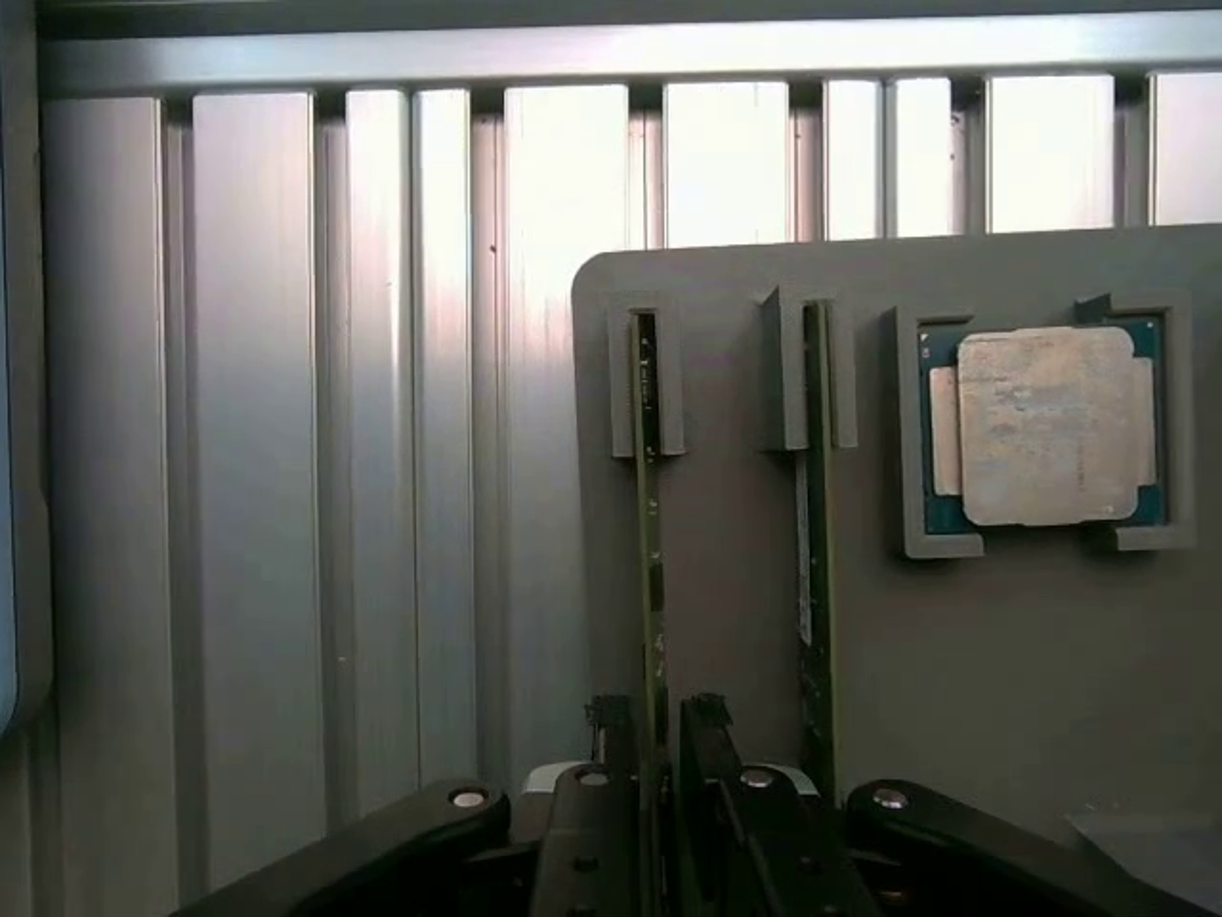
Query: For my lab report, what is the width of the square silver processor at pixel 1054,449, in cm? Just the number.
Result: 4.8
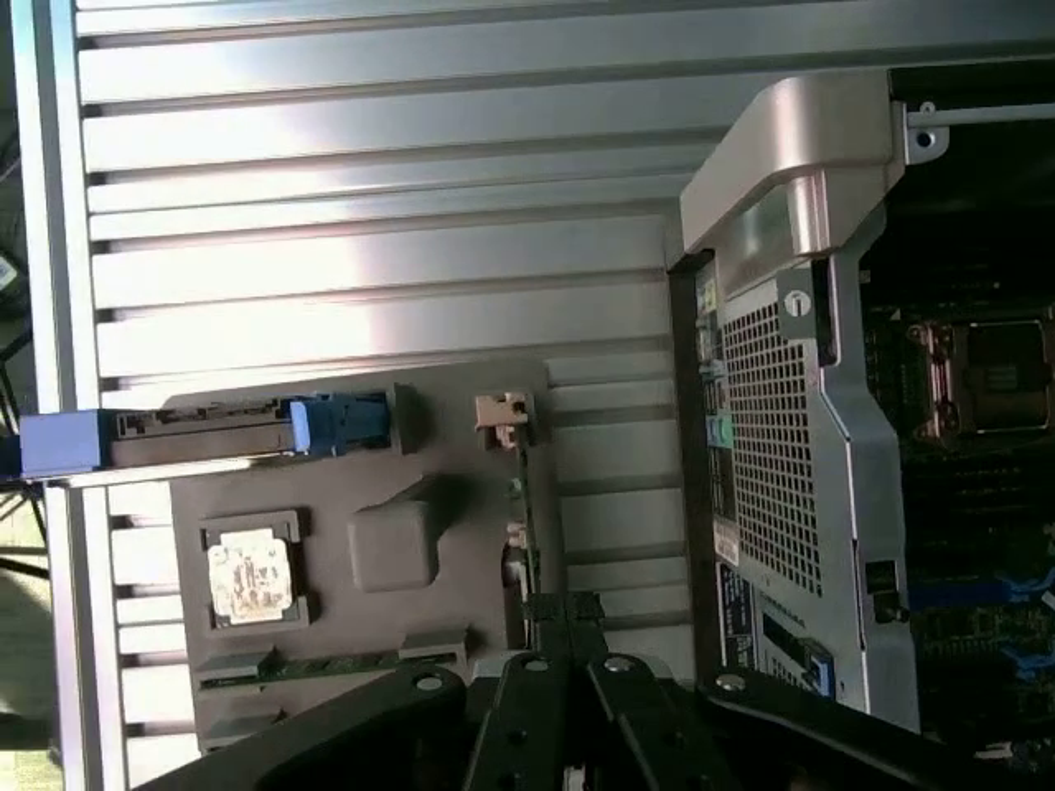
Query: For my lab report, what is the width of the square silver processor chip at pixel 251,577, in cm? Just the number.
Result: 4.5
